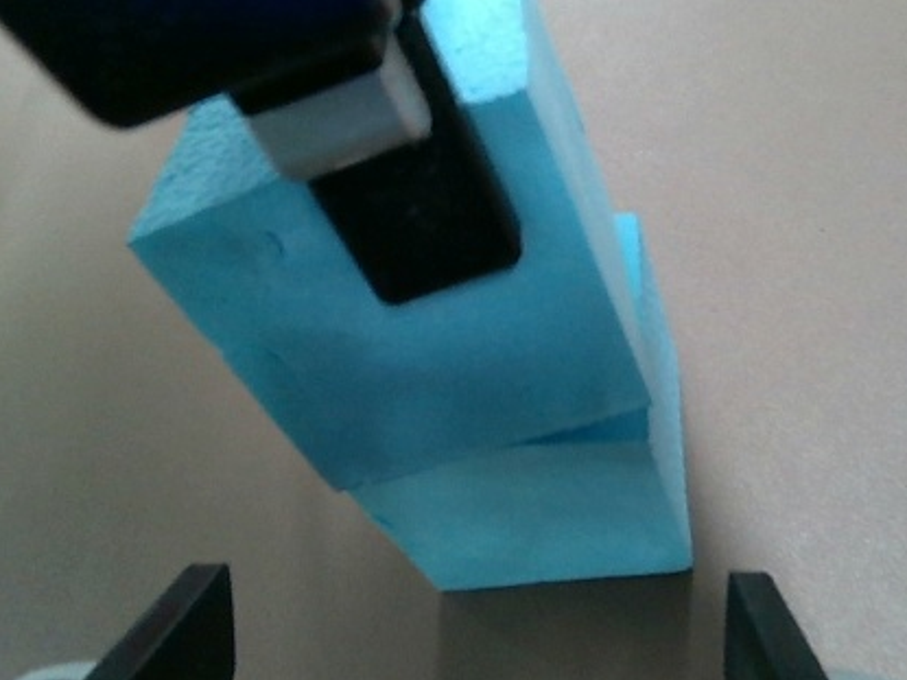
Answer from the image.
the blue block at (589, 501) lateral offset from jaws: Right 2 centimetres
